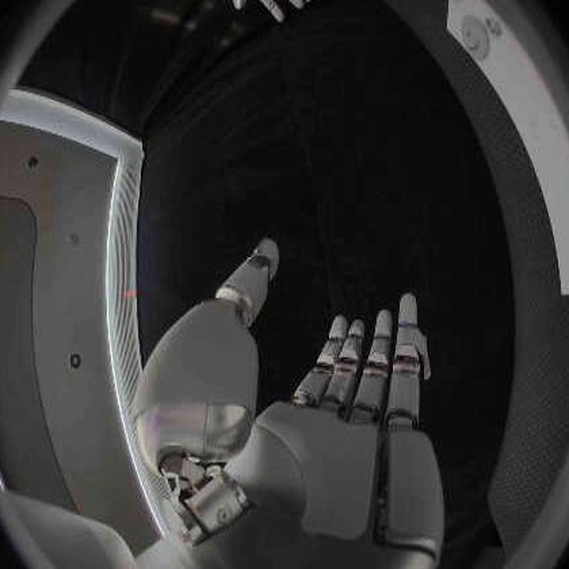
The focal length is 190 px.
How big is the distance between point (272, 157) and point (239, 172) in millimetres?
170

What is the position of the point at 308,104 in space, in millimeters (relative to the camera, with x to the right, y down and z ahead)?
(100, -600, 639)

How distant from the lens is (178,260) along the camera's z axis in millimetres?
906

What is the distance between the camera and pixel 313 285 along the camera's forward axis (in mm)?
590

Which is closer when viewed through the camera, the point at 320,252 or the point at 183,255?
the point at 320,252

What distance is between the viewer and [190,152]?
0.92 metres

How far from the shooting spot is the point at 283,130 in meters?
0.68

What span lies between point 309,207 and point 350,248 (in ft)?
0.60

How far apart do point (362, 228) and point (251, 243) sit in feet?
1.34

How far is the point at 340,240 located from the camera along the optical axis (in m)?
0.56

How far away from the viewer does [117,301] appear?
3.201 ft

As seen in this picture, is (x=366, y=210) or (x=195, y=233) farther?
(x=195, y=233)

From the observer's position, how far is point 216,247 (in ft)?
2.61

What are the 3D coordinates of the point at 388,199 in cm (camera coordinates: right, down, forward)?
(31.3, -20.9, 49.3)

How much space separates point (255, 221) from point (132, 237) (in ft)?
3.78

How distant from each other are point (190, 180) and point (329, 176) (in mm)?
764

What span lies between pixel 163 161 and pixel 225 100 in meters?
0.58

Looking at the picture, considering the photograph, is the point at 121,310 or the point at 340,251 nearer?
the point at 340,251

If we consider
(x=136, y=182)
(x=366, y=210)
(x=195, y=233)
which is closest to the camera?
(x=366, y=210)

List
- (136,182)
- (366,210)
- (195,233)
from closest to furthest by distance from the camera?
(366,210) < (195,233) < (136,182)

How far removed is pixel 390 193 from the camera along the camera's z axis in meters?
0.49

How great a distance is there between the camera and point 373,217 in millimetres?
516

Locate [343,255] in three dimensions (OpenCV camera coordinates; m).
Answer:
(0.182, -0.073, 0.556)
